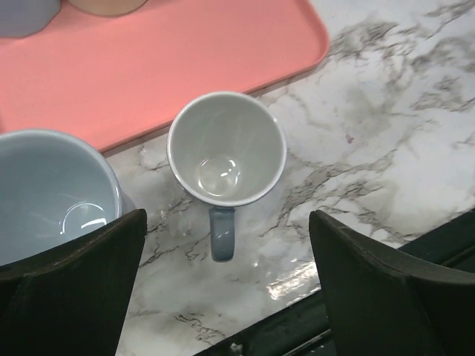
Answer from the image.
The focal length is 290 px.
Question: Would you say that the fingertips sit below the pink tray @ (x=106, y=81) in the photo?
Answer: Yes.

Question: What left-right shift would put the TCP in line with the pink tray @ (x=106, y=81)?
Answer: 11.0 cm to the left.

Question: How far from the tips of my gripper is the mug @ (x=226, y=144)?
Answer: Roughly 9.4 cm.

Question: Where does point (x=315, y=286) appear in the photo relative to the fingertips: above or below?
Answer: Below.

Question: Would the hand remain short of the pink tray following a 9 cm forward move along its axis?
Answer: Yes.

